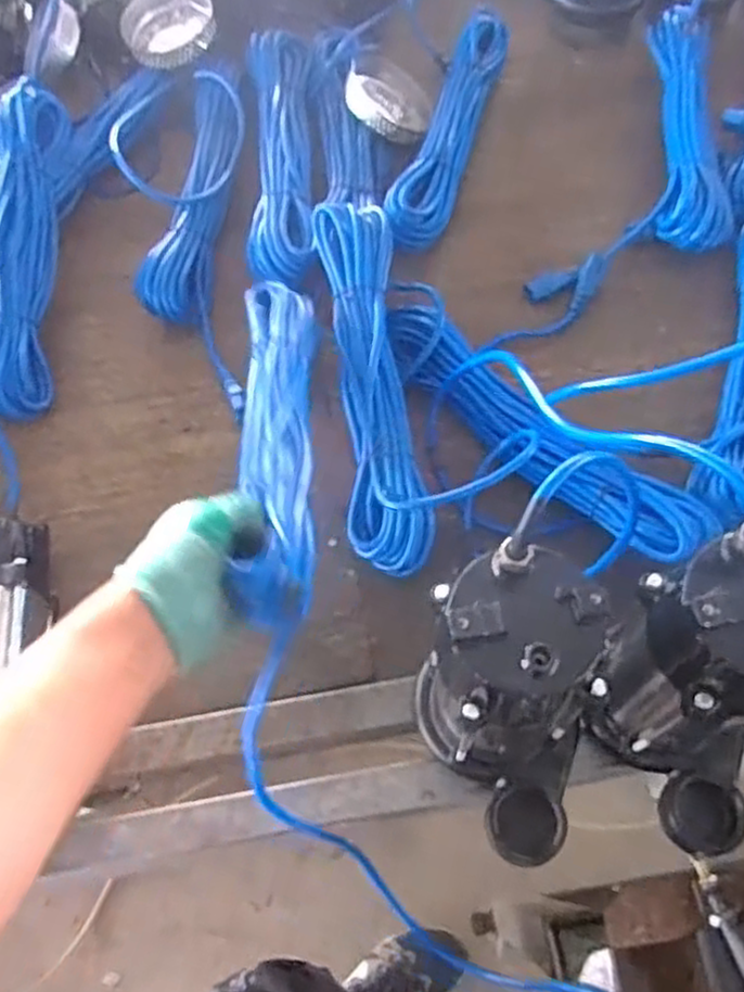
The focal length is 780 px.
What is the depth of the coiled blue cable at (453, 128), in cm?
87.1
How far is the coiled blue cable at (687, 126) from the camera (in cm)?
86.3
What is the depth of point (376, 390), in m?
0.68
